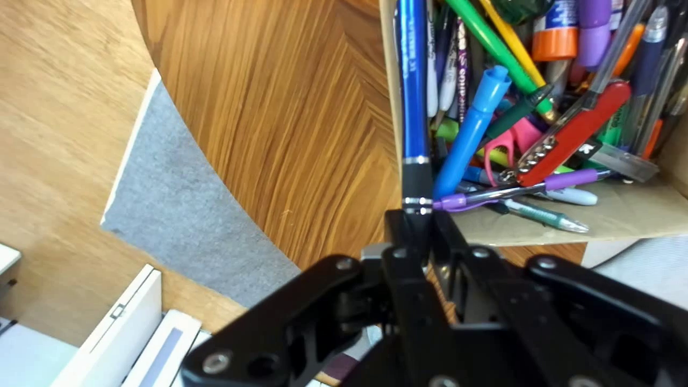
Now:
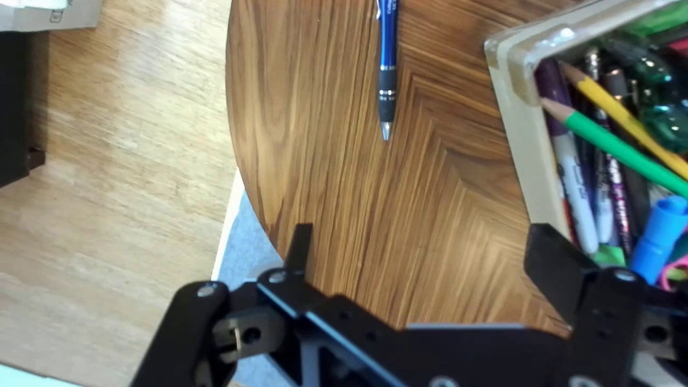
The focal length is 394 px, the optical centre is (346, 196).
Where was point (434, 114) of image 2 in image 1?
out of view
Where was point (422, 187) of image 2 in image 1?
[307, 33]
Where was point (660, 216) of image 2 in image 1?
[486, 82]
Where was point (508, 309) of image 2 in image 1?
[370, 179]
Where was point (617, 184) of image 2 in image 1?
[461, 50]
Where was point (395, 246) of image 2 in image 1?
[275, 93]
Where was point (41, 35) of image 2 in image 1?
out of view
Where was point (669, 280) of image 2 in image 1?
[493, 161]
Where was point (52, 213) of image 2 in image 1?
out of view
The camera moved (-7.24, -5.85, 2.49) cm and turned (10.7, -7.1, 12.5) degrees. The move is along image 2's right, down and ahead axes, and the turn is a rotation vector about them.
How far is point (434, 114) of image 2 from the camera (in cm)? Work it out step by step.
Match in image 1: out of view, so can't triangulate
Depth ≈ 29.1 cm
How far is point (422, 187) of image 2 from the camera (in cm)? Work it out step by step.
Match in image 1: (307, 33)
Lens distortion: small
Without the rotation = (307, 33) rotated by (-10.7, 7.1, -12.5) degrees = (332, 121)
Shift in x = 332 - 422 = -90 px
Pixels from centre = 332 - 346 = -14 px
Depth = (focal length * move right - pixels from centre * move ahead) / shift = (394 * (-7.24) - (-14) * 2.49) / (-90) = (-2852.56 - (-34.86)) / (-90) = -2817.7 / (-90) = 31.3 cm
